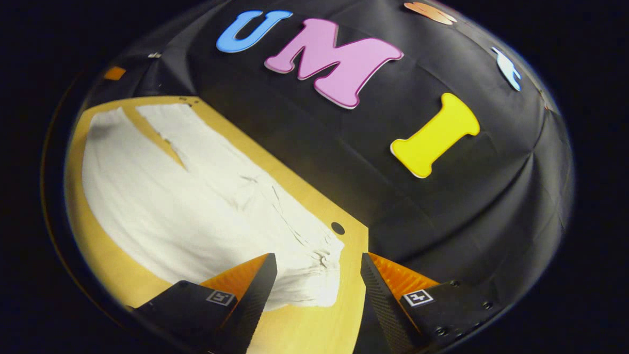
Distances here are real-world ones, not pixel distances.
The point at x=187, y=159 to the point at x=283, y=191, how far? Around 31.8 cm.
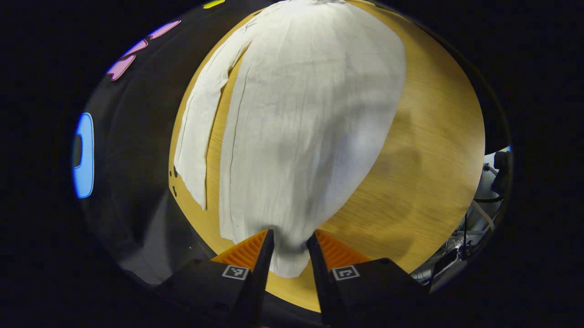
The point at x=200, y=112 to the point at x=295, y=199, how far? Around 28.1 cm.
